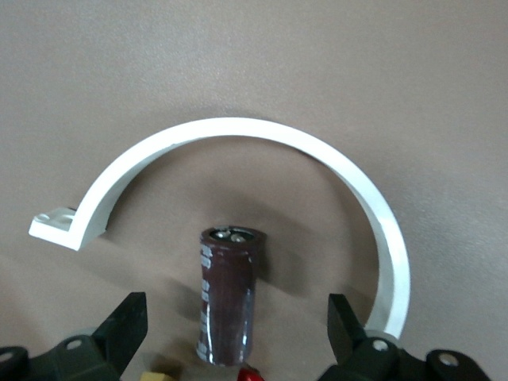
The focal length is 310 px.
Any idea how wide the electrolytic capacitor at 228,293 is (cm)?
Somewhere near 2.5 centimetres.
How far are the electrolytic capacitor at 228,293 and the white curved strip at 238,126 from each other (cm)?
About 7.5 centimetres, straight-line.
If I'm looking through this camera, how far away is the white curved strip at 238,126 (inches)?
That's 5.1 inches.
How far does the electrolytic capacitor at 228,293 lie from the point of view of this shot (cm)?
Around 14.1 centimetres.
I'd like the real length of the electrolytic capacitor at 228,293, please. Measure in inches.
close to 2.6 inches
